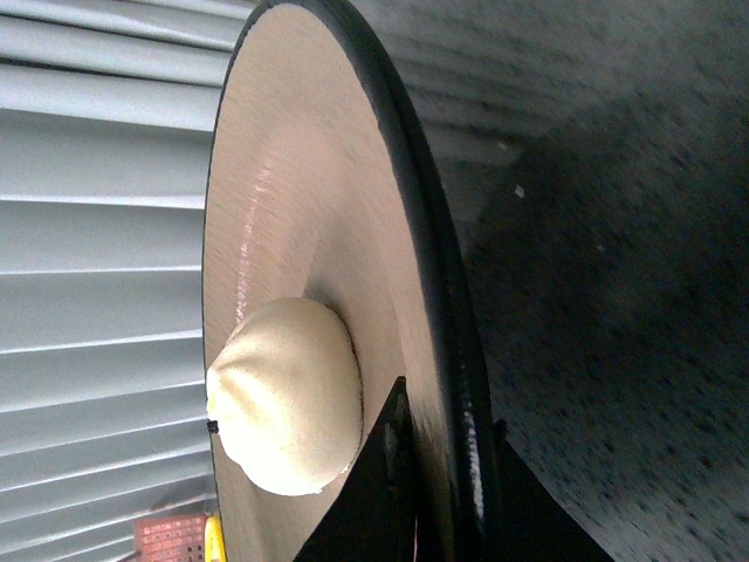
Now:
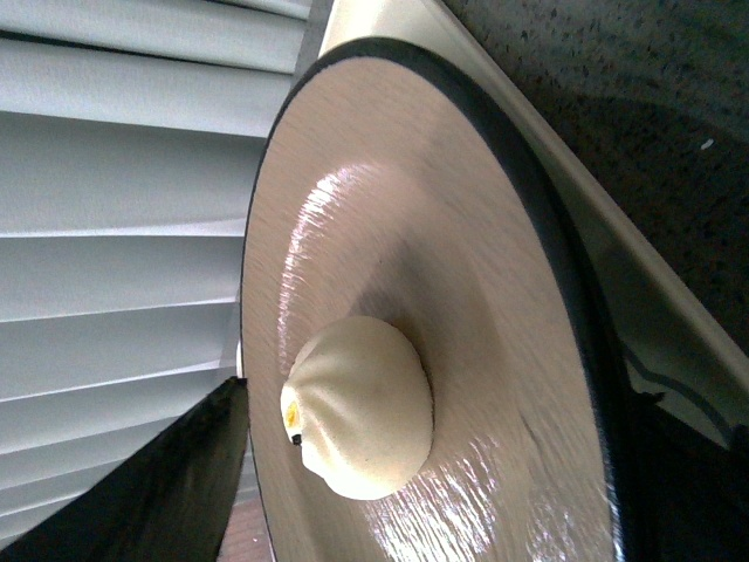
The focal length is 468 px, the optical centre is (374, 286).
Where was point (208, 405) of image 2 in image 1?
on the gripper
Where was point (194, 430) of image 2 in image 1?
on the gripper
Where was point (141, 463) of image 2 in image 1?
on the gripper
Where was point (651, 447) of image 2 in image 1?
on the gripper
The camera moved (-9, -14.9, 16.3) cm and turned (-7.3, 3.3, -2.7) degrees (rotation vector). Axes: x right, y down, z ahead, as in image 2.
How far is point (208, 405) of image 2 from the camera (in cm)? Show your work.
Match in image 1: it moves with the camera, so can't triangulate
Depth by eye ≈ 8.5 cm
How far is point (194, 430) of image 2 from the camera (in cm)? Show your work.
Match in image 1: it moves with the camera, so can't triangulate
Depth by eye ≈ 7.8 cm
